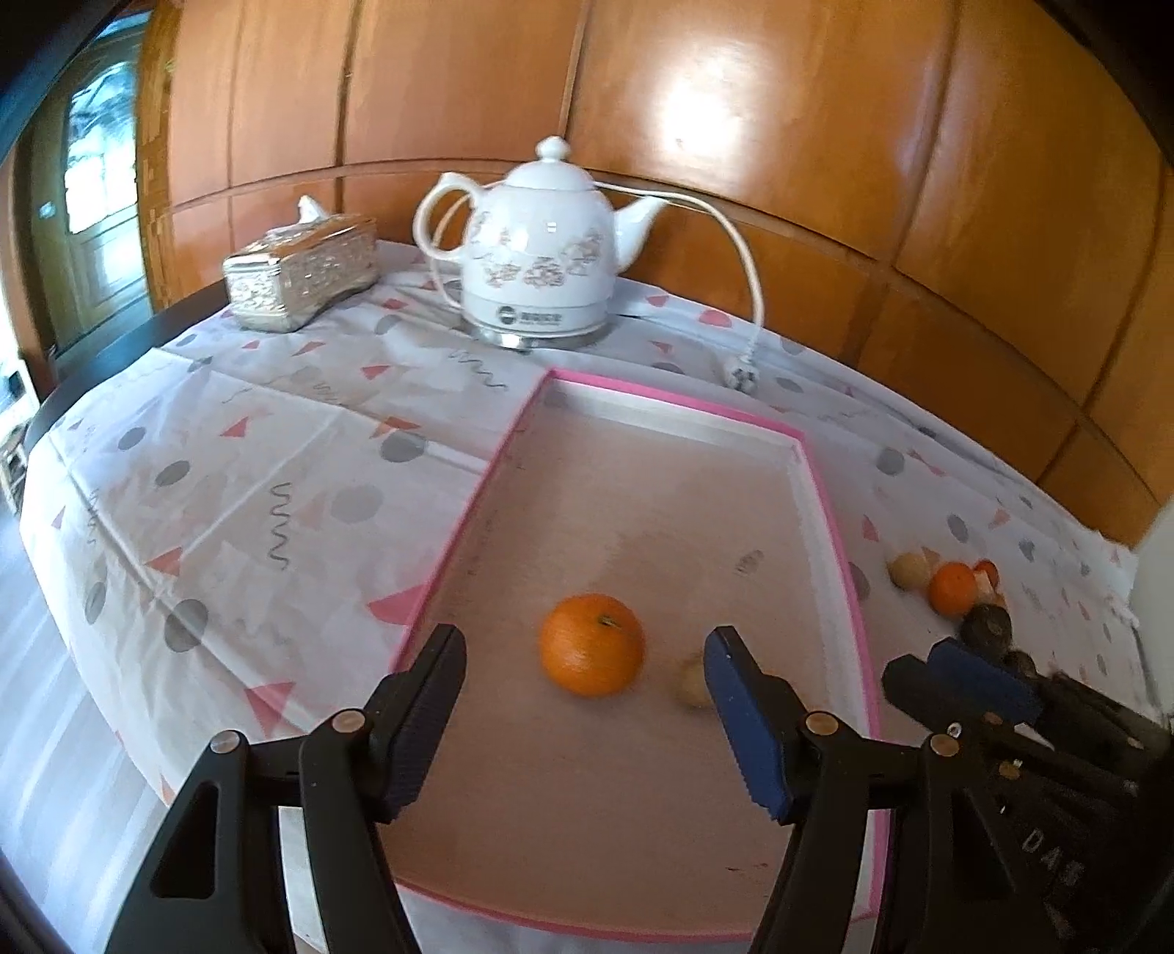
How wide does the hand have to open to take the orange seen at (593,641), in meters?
Around 0.038 m across.

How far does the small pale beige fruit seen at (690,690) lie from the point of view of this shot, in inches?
6.7 in from the camera.

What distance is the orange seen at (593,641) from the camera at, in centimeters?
15.4 cm or so.

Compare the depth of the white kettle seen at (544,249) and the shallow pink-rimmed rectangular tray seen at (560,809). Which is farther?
It would be the white kettle.

